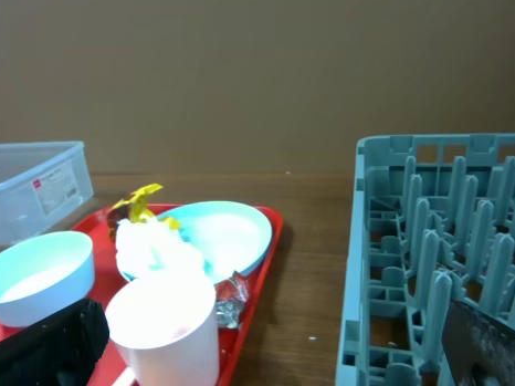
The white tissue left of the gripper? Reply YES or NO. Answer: YES
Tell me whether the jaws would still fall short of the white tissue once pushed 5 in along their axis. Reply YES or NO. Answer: YES
